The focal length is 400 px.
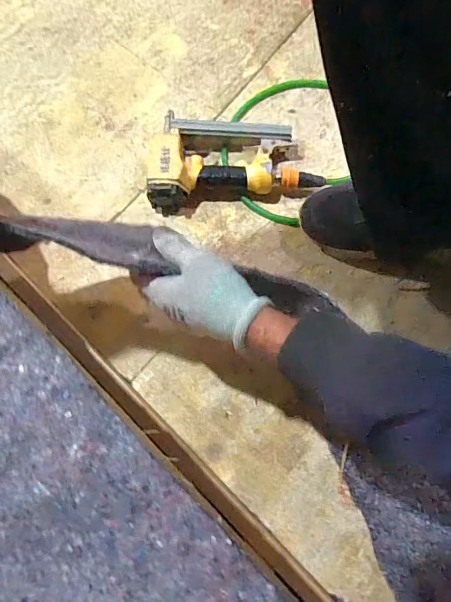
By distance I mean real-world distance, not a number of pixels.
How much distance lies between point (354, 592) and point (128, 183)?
0.60 metres

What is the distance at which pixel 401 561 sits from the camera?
39.7cm

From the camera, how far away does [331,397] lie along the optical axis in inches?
19.20

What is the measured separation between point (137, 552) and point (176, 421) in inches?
8.89

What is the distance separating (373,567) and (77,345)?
17.11 inches

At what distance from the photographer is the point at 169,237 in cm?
36.6

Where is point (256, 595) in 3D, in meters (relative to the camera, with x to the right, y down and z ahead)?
(0.022, 0.197, 0.242)

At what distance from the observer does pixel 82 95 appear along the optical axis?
653mm

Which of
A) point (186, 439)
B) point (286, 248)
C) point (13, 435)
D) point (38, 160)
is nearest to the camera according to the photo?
point (13, 435)

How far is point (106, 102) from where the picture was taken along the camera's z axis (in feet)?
2.12

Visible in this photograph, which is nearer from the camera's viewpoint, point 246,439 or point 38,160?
point 246,439

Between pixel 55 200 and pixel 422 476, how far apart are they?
1.970 ft

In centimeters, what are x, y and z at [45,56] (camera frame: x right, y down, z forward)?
(-27.7, -36.9, 67.6)

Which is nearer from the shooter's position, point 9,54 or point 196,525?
point 196,525

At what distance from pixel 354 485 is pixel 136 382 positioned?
0.30 meters

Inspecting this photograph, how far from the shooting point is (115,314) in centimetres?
53.7

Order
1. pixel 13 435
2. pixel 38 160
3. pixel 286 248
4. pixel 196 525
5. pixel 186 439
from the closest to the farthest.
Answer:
pixel 196 525
pixel 13 435
pixel 186 439
pixel 286 248
pixel 38 160

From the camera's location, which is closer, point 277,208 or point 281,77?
point 277,208

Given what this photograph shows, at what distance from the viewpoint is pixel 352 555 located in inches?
16.87

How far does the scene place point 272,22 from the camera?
2.252 ft

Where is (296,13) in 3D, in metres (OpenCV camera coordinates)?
(0.120, -0.451, 0.687)

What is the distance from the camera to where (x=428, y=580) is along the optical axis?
375 mm
